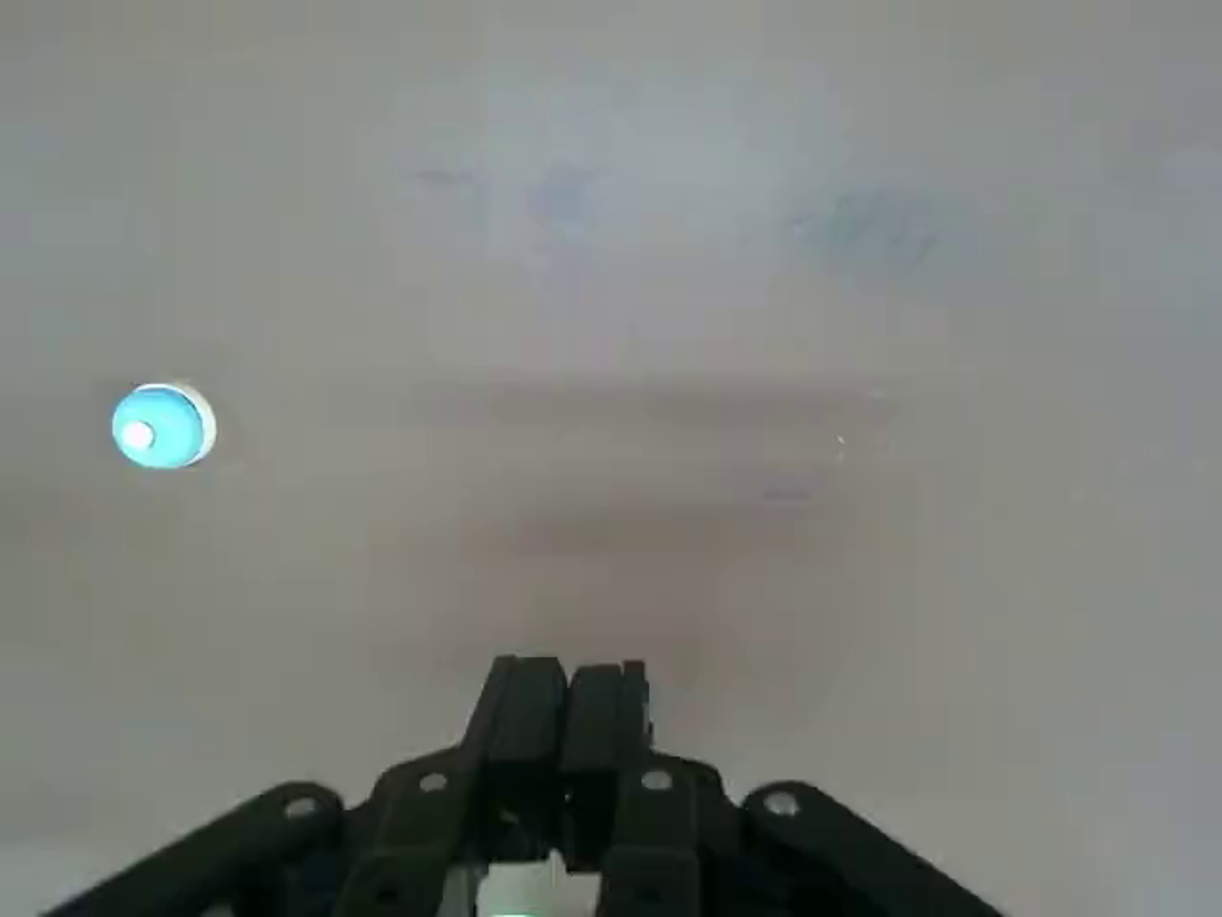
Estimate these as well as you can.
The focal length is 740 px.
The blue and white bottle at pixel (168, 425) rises 4.1cm from the work surface.
